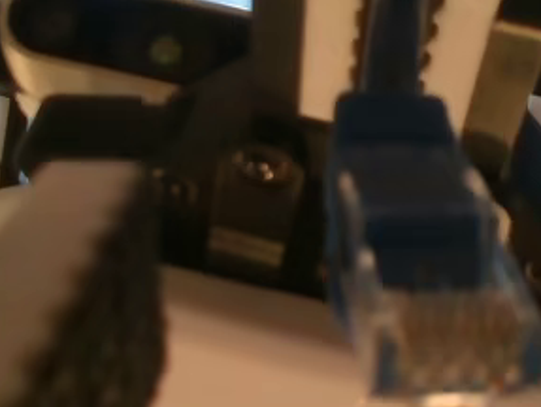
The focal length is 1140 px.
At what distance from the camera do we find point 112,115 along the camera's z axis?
19.9cm

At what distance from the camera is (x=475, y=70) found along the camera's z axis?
0.151 m

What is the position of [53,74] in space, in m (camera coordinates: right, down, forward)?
(-0.043, -0.026, 0.235)

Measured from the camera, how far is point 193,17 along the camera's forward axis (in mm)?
236

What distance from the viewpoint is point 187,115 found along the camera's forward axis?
0.614 ft

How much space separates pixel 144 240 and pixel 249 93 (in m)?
0.064

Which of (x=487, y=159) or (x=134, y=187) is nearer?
(x=134, y=187)

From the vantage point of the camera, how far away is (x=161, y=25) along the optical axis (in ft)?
0.774

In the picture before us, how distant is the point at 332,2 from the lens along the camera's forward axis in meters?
0.149

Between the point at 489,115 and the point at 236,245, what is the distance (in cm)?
4.7

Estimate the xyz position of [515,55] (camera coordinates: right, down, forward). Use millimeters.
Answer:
(32, -19, 149)

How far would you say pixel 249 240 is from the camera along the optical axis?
18.1 centimetres

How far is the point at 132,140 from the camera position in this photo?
19.5cm

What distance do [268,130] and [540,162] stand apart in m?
0.041
